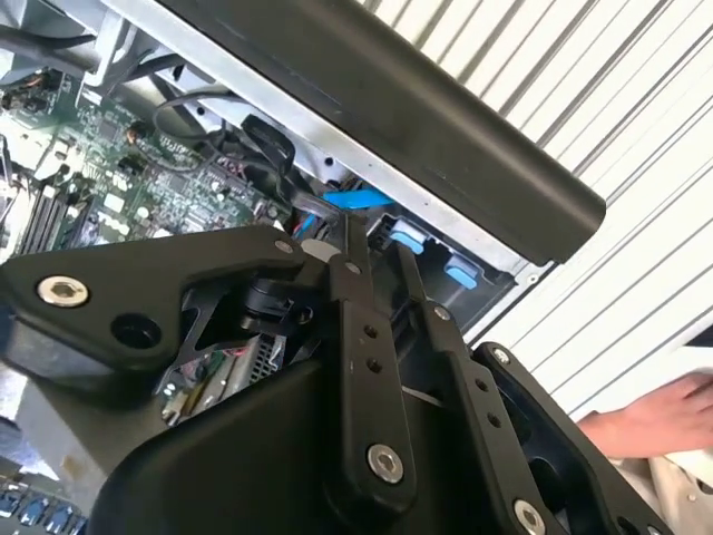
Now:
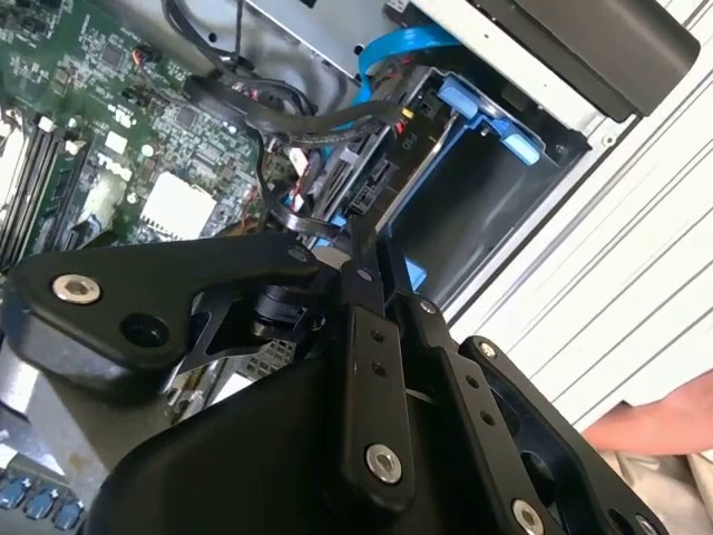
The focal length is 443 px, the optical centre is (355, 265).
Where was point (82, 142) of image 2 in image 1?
[83, 203]
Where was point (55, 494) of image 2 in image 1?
[72, 510]
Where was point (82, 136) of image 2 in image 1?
[83, 198]
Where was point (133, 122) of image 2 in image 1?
[129, 185]
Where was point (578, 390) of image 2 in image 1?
hidden
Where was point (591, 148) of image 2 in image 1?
[517, 284]
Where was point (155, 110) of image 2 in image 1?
[149, 176]
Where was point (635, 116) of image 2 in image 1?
[553, 262]
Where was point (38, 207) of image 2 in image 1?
hidden
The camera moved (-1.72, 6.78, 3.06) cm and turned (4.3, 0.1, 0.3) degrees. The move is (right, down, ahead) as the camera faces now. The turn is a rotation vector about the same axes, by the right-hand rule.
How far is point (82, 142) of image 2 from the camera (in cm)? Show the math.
In image 1: (83, 203)
Lens distortion: small
Corrected for the turn = (83, 203) rotated by (-4.3, -0.1, -0.3) degrees = (84, 238)
Parallax in y = 238 - 142 = 96 px
Pixels from centre = 238 - 265 = -27 px
Depth = (focal length * move down - pixels from centre * move ahead) / parallax = (443 * 6.78 - (-27) * 3.06) / 96 = (3003.54 - (-82.62)) / 96 = 3086.16 / 96 = 32.1 cm
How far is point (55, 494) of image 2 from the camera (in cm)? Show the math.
In image 1: (72, 510)
Lens distortion: small
Corrected for the turn = (72, 510) rotated by (-4.3, -0.1, -0.3) degrees = (59, 557)
Parallax in y = 557 - 494 = 63 px
Pixels from centre = 557 - 265 = 292 px
Depth = (focal length * move down - pixels from centre * move ahead) / parallax = (443 * 6.78 - 292 * 3.06) / 63 = (3003.54 - 893.52) / 63 = 2110.02 / 63 = 33.5 cm
